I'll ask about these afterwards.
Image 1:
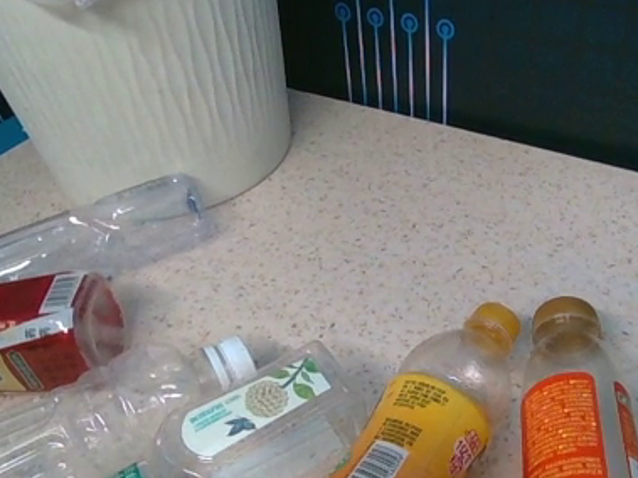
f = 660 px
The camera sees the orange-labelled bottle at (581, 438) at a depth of 28.7 cm.
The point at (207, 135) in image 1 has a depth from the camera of 53.5 cm.
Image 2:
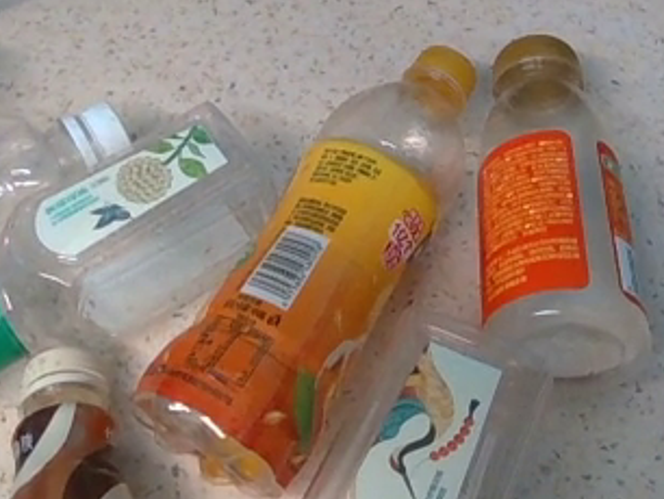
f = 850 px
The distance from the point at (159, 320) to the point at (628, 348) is 18.2 cm.
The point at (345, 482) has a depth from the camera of 26.3 cm.
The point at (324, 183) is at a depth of 32.3 cm.
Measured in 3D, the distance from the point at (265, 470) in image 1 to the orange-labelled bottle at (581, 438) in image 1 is 15.5 cm.
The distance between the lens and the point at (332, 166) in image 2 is 32.6 cm.
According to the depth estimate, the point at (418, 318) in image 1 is 44.3 cm from the camera.
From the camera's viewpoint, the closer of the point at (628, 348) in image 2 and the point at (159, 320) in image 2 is the point at (628, 348) in image 2.
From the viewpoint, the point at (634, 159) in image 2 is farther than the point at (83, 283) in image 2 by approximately 6.9 cm.
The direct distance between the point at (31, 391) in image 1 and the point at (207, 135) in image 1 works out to 22.8 cm.
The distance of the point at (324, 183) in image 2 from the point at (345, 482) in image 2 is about 11.2 cm.
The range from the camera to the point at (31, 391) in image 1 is 42.3 cm.
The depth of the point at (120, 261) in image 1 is 51.9 cm.
